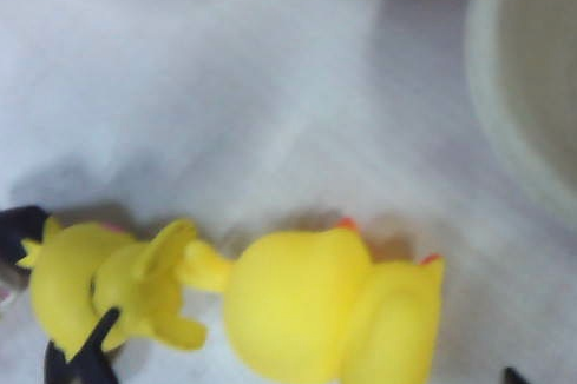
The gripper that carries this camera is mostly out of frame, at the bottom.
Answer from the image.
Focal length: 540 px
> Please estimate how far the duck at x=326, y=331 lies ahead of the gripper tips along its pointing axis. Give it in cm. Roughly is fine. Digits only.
2
